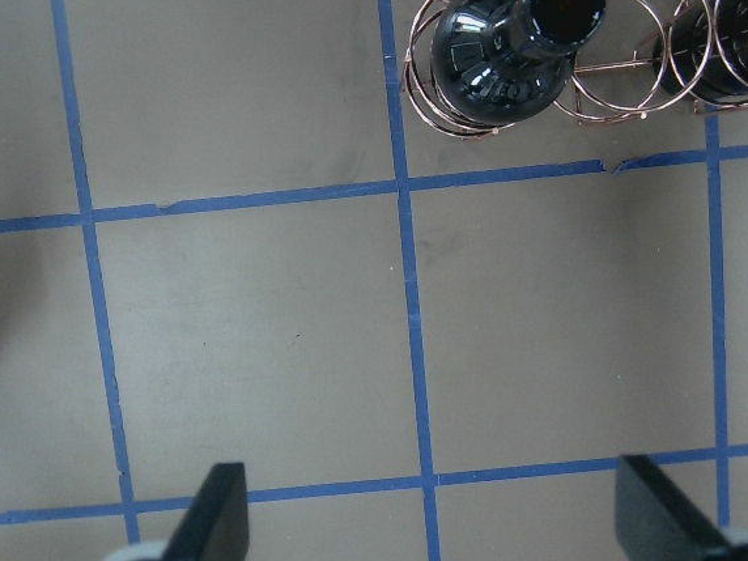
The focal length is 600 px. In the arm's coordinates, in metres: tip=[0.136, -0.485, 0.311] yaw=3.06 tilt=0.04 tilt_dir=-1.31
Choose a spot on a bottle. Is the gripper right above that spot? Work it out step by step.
Bottle: at (511, 33)
Where the gripper would land: (404, 300)
Gap right in the image ≈ 0.042 m
Gap up in the image ≈ 0.141 m
Image right, in the arm's axes = (cos(yaw), sin(yaw)) = (cos(3.06), sin(3.06)) = (-0.997, 0.082)
Image up, in the arm's axes = (-sin(yaw), cos(yaw)) = (-0.082, -0.997)
Move = gap right · image right + gap up · image up = 0.042 · (-0.997, 0.082) + 0.141 · (-0.082, -0.997) = (-0.053, -0.137) m
Target = tip + move = (0.136, -0.485) + (-0.053, -0.137) = (0.083, -0.622) m
Length of the move = √((-0.053)² + (-0.137)²) = 0.147 m
Lined up (within 0.02 m)? 0.147 ≥ 0.02, so no
